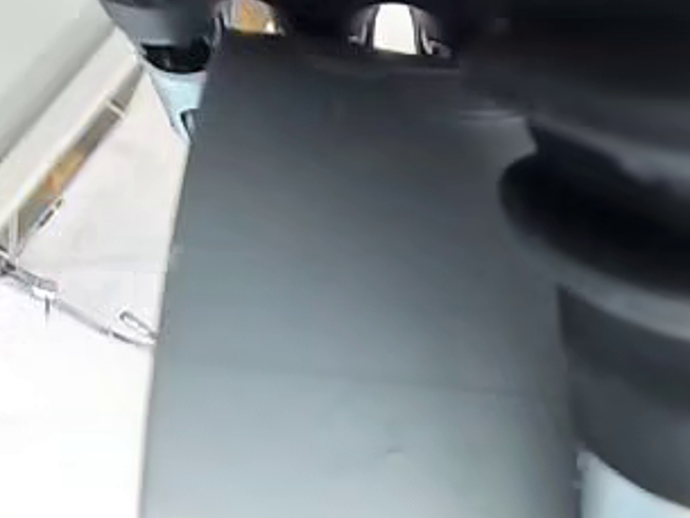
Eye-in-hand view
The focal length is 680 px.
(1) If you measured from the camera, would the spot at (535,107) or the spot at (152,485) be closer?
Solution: That's the spot at (535,107).
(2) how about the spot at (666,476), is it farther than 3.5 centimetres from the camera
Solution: yep
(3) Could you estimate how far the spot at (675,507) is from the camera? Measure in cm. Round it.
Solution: Its depth is about 6 centimetres.
